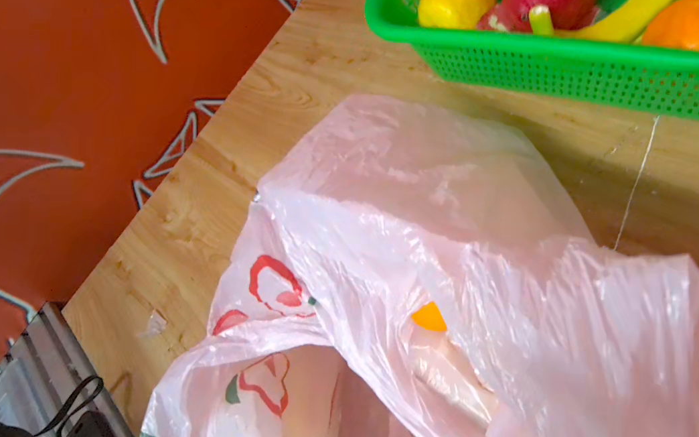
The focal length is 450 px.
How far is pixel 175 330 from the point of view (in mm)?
519

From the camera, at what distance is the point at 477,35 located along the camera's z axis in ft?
1.087

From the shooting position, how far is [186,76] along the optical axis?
695 millimetres

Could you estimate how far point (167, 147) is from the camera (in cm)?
71.0

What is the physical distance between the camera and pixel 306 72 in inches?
24.11

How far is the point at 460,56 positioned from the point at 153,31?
442mm

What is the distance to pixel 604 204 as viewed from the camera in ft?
1.047

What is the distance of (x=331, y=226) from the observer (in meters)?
0.214

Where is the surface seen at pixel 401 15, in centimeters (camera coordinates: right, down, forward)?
(5.5, -18.8, 44.6)

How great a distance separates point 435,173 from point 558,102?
218 mm

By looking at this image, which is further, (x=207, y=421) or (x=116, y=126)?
(x=116, y=126)

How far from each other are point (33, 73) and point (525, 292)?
63.5 cm

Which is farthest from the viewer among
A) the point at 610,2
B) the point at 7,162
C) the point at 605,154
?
the point at 7,162

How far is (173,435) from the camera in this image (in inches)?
11.13

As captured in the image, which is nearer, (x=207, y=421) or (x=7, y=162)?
(x=207, y=421)

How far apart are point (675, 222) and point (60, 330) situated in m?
0.688

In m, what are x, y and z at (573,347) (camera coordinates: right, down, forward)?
(0.070, 0.038, 0.128)

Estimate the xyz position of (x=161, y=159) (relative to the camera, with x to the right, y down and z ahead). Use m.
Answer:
(-0.255, -0.078, 0.711)

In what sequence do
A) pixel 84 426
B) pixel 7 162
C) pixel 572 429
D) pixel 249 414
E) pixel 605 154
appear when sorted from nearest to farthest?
pixel 572 429 < pixel 249 414 < pixel 605 154 < pixel 84 426 < pixel 7 162

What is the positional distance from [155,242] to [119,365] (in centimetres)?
14.0

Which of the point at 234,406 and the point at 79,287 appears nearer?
the point at 234,406

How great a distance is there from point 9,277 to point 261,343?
0.519 metres

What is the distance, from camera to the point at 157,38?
659mm
